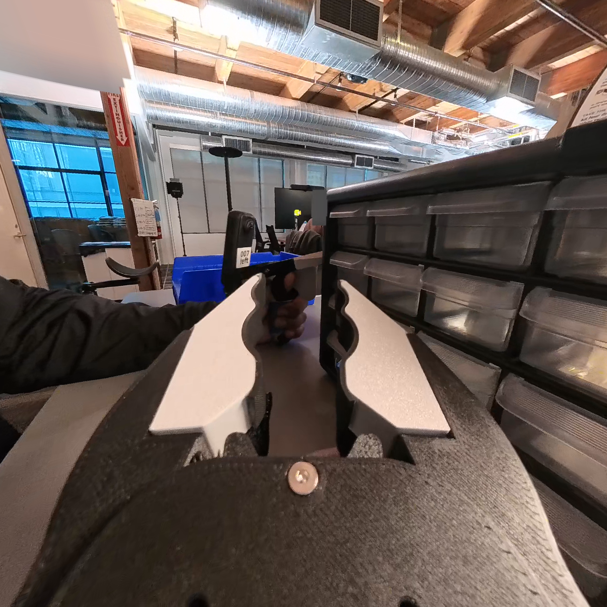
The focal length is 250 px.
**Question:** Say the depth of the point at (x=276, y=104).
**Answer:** 4.28 metres, roughly.

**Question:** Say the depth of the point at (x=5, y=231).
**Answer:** 2.81 metres, roughly.

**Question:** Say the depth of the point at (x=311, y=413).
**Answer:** 0.25 metres, roughly.

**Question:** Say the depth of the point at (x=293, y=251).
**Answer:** 2.37 metres, roughly.

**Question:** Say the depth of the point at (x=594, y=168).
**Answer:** 0.09 metres, roughly.

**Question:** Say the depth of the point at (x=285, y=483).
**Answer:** 0.05 metres, roughly.

